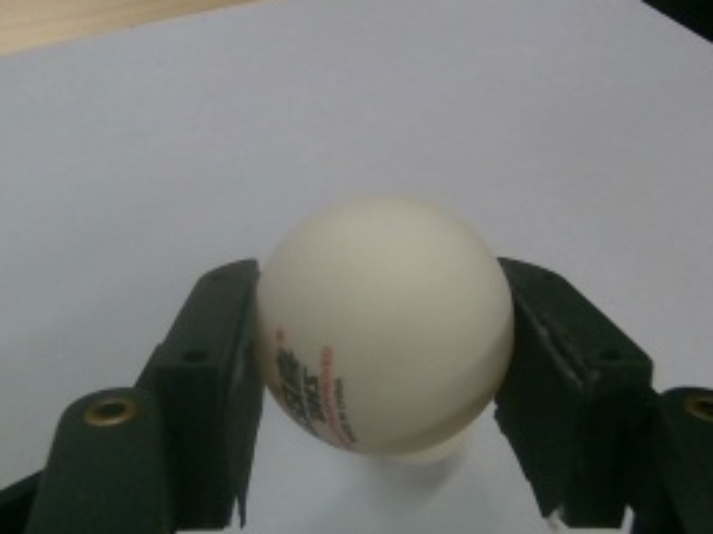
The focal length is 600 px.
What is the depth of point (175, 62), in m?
0.315
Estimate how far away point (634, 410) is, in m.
0.069
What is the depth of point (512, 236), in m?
0.284
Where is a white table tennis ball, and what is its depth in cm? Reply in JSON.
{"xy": [385, 302], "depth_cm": 6.5}
